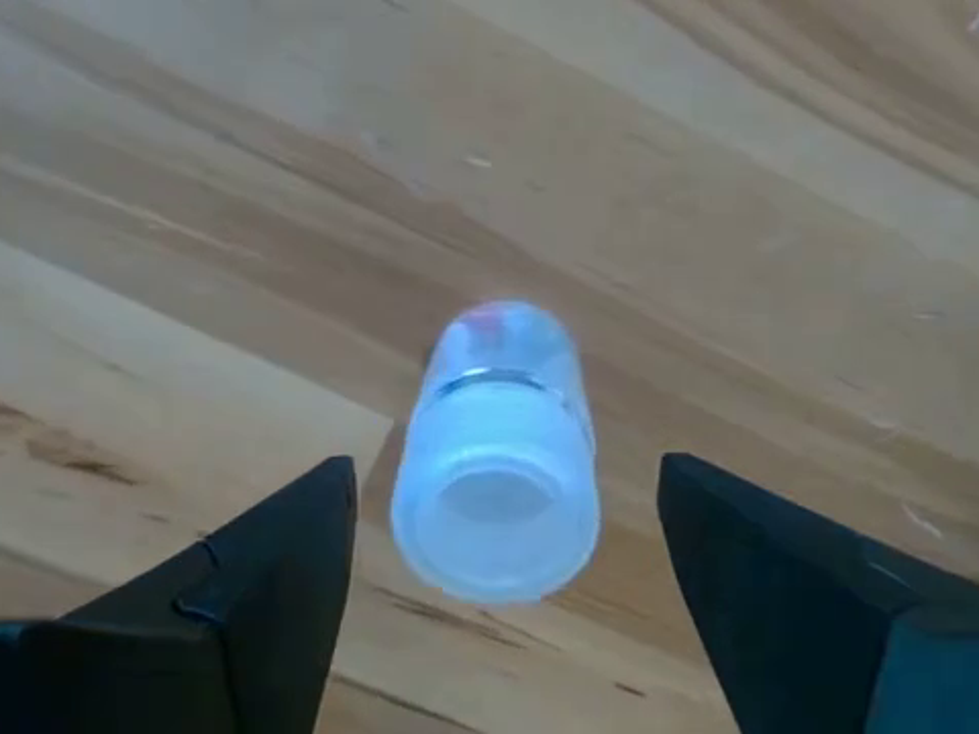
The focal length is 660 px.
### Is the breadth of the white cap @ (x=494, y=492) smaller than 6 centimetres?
Yes.

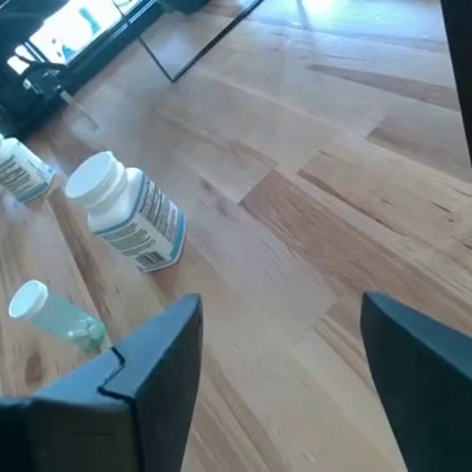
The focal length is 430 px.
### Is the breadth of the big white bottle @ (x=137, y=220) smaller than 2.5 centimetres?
No.

